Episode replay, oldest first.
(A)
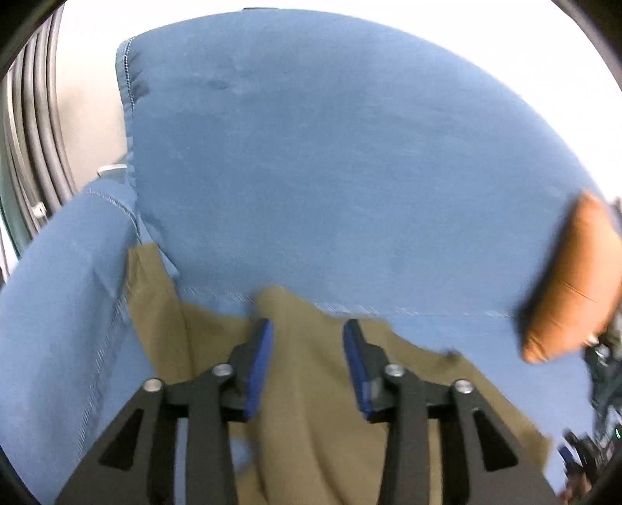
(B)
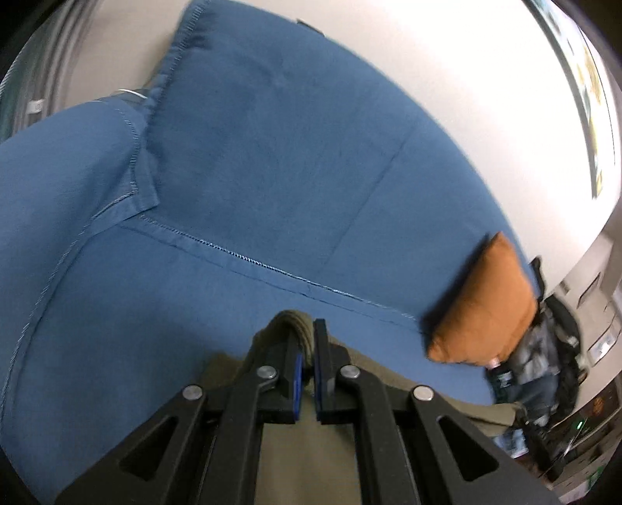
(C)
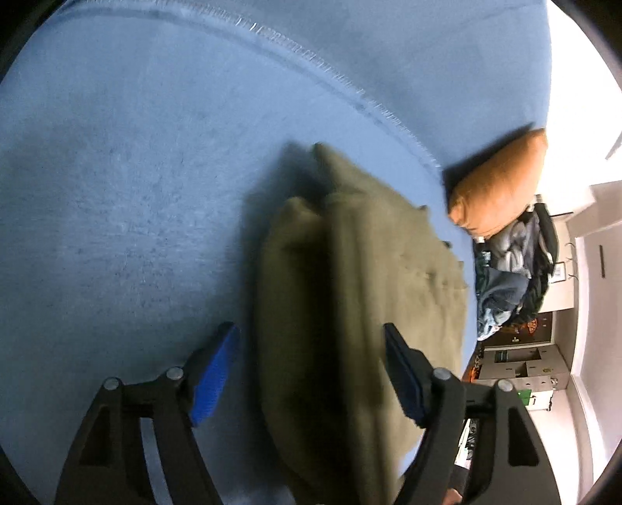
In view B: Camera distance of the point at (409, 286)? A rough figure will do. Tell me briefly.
About 23 in from the camera.
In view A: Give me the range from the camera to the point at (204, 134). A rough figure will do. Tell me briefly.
8 in or so.
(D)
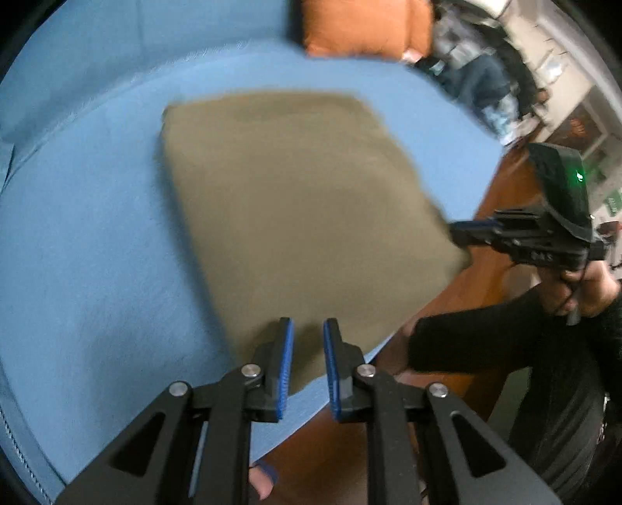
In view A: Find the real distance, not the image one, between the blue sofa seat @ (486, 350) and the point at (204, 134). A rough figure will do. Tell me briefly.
About 20 in apart.
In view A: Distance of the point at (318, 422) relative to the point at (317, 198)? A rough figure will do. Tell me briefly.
10 in
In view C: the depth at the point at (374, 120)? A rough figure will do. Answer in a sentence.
It's roughly 12 in from the lens.
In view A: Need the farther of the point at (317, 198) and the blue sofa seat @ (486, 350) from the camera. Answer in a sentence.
It would be the blue sofa seat @ (486, 350).
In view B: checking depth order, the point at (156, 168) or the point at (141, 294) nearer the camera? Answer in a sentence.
It looks like the point at (141, 294) is nearer.
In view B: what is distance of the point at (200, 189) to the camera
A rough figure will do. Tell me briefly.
Roughly 14 in.
